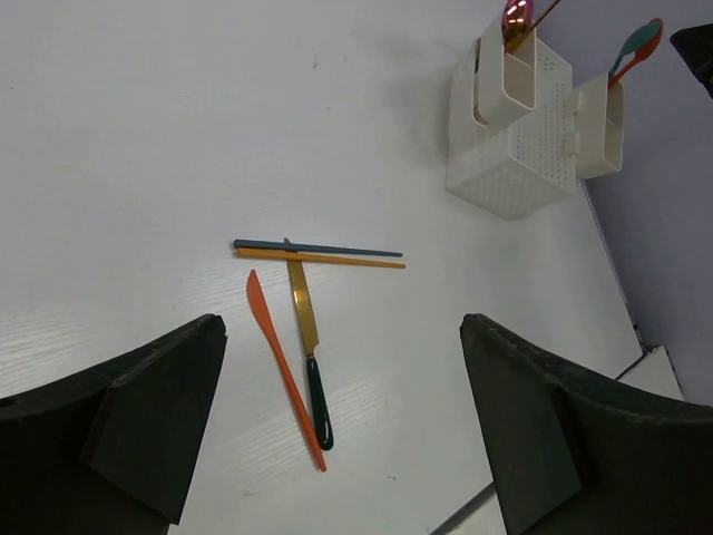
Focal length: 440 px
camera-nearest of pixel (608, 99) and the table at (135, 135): the table at (135, 135)
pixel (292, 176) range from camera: 434 millimeters
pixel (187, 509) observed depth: 324 millimeters
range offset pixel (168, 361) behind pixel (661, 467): 54 millimeters
